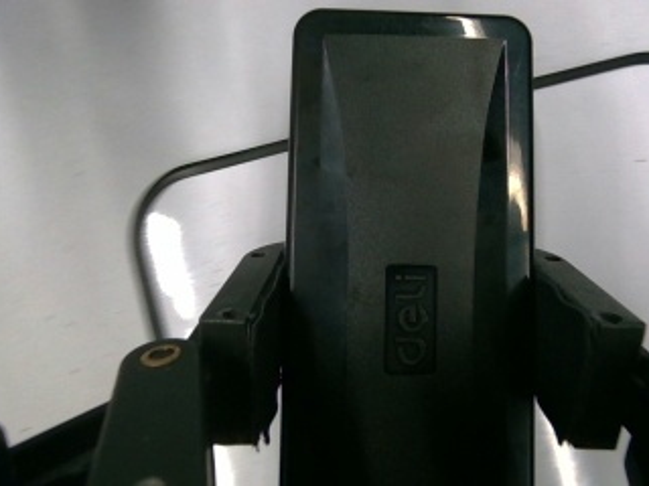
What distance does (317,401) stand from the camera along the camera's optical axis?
3.02 inches

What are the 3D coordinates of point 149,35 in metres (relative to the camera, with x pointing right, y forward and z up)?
(-0.047, 0.122, 0.056)

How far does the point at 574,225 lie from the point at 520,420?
0.205ft

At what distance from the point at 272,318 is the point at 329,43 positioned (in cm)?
5.0

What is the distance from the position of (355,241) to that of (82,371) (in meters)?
0.085

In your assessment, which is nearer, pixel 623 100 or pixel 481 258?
pixel 481 258

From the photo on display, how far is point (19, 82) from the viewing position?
122 millimetres

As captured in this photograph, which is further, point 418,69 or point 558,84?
point 558,84

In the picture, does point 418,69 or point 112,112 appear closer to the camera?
point 418,69

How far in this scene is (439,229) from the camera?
0.076 metres

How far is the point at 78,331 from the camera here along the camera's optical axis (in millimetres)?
117

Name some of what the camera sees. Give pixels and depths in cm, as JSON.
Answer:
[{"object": "flat black box", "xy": [410, 203], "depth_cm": 7.7}]

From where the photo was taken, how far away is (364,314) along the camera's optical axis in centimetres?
7.6

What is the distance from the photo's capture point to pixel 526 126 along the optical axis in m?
0.078

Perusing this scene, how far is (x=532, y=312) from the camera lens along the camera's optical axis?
0.249ft

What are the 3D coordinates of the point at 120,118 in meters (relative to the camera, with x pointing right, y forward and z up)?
(-0.054, 0.120, 0.033)

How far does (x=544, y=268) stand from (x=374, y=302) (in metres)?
0.032

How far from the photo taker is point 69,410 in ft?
0.380
